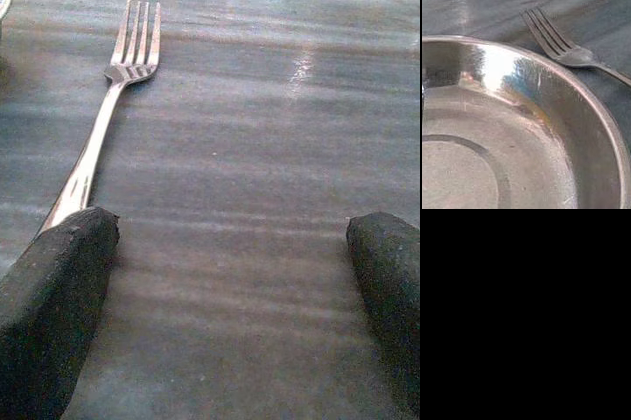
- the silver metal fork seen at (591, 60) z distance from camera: 24.8cm.
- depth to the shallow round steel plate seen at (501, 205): 16.9cm.
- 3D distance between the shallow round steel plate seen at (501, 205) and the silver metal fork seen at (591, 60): 11.9cm.
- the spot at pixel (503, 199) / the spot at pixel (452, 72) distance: 7.5cm.
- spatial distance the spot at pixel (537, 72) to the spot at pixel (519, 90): 1.4cm.
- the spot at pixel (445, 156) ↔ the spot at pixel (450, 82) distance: 4.4cm.
